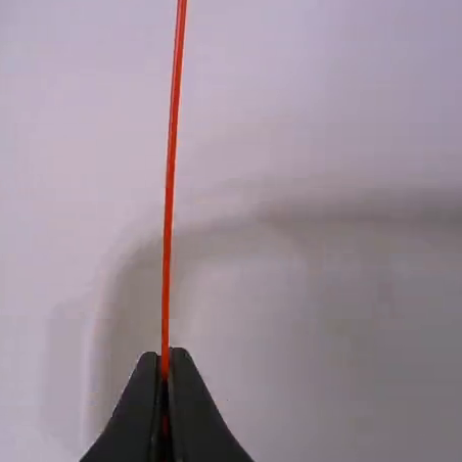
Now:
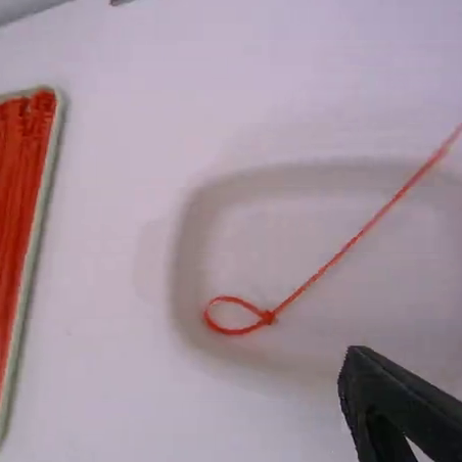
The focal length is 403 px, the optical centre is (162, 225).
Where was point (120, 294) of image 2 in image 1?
[47, 389]
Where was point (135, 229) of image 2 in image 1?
[64, 288]
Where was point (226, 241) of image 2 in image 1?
[198, 322]
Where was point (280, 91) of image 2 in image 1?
[280, 57]
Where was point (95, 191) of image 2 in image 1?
[10, 224]
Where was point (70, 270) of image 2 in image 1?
out of view
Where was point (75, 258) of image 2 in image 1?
out of view
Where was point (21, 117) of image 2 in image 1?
out of view
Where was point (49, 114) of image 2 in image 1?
out of view
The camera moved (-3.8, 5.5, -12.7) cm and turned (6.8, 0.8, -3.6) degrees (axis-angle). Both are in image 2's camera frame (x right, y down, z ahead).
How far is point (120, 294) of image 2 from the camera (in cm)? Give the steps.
Same point in image 1: (47, 389)
Lens distortion: small
Without the rotation = (47, 389) rotated by (-6.8, -0.8, 3.6) degrees = (22, 440)
Disparity in y = 440 - 294 = 146 px
Pixels from centre = 440 - 225 = 215 px
Depth = (focal length × move down - pixels from centre × move ahead) / disparity = (403 × 5.5 - 215 × (-12.7)) / 146 = (2216.5 - (-2730.5)) / 146 = 4947 / 146 = 33.9 cm
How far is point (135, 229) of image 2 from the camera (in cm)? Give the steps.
Same point in image 1: (64, 288)
Lens distortion: small
Without the rotation = (64, 288) rotated by (-6.8, -0.8, 3.6) degrees = (50, 332)
Disparity in y = 332 - 229 = 103 px
Pixels from centre = 332 - 225 = 107 px
Depth = (focal length × move down - pixels from centre × move ahead) / disparity = (403 × 5.5 - 107 × (-12.7)) / 103 = (2216.5 - (-1358.9)) / 103 = 3575.4 / 103 = 34.7 cm
